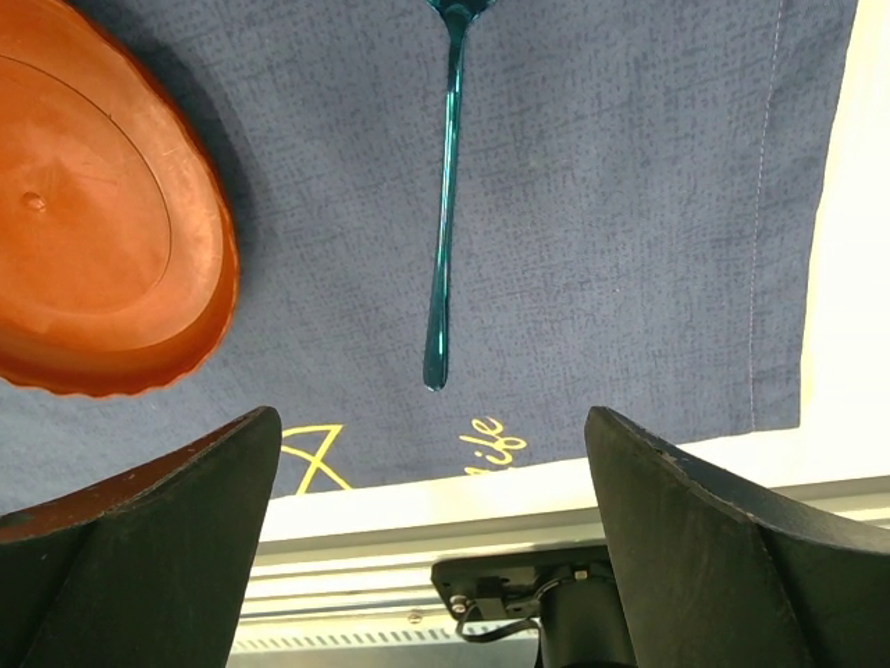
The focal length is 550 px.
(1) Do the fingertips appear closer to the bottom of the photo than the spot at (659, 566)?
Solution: No.
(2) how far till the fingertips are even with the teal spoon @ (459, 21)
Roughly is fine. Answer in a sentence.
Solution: Along the gripper's pointing direction, the teal spoon @ (459, 21) lies ahead of the fingertips by 10cm.
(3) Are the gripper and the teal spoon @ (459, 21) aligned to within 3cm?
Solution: No.
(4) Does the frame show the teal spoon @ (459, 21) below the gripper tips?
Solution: No.
